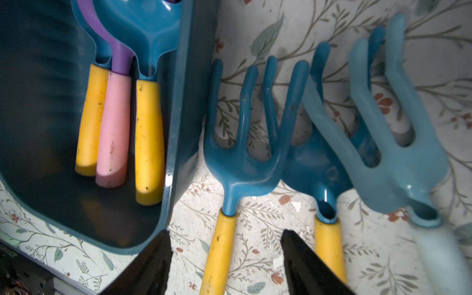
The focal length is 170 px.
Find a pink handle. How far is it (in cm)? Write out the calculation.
Position in the image: (112, 161)
Edge pixels: (109, 187), (120, 74)
Apparent size = sqrt((120 - 109)**2 + (187 - 74)**2) = 114 px
Real size ~ 9.8 cm
Depth = focal length * real size / apparent size = 170 * 9.8 / 114 = 14.6 cm
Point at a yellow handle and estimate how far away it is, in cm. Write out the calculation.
Position in the image: (218, 260)
Edge pixels: (208, 251), (231, 256)
Apparent size = sqrt((231 - 208)**2 + (256 - 251)**2) = 24 px
Real size ~ 2.2 cm
Depth = focal length * real size / apparent size = 170 * 2.2 / 24 = 15.6 cm
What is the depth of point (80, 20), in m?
0.130
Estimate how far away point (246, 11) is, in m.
0.127
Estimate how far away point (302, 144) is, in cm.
13.5
